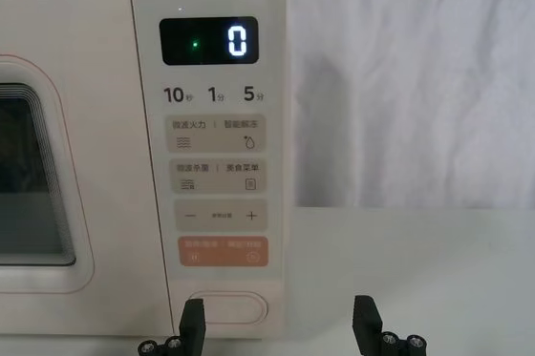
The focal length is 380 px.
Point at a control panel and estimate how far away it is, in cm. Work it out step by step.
Pixel: (214, 143)
Opposite edges: (152, 157), (286, 154)
Size in the image = √((286 - 152)² + (157 - 154)²) = 134 px
Physical size ≈ 7.9 cm
Distance from the camera = focal length · physical size / size in the image = 380 · 7.9 / 134 = 22.4 cm
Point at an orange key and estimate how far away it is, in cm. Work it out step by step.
Pixel: (224, 252)
Opposite edges: (179, 251), (267, 251)
Size in the image = 267 - 179 = 88 px
Physical size ≈ 5.8 cm
Distance from the camera = focal length · physical size / size in the image = 380 · 5.8 / 88 = 25.0 cm
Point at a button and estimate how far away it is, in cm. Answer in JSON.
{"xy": [232, 308], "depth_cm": 26.2}
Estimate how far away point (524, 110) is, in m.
0.52
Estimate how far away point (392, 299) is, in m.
0.34
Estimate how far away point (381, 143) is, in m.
0.56
